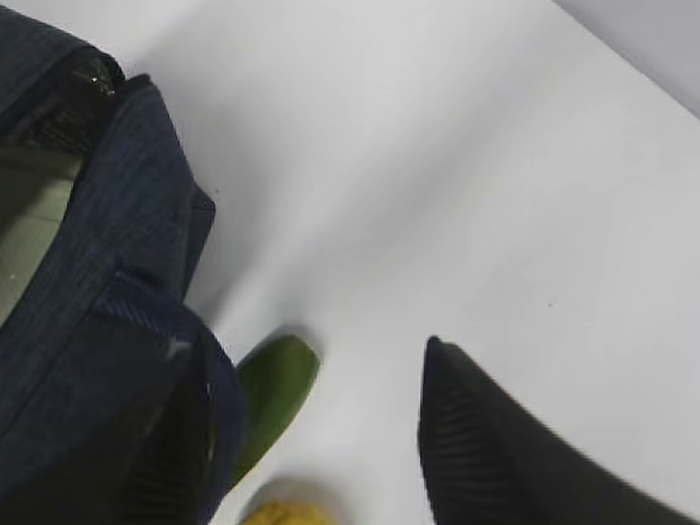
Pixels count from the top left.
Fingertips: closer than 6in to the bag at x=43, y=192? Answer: no
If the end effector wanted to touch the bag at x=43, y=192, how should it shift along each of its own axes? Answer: 5.3in left / 1.1in down / 8.1in forward
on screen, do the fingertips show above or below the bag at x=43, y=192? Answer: below
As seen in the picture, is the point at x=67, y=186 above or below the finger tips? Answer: above
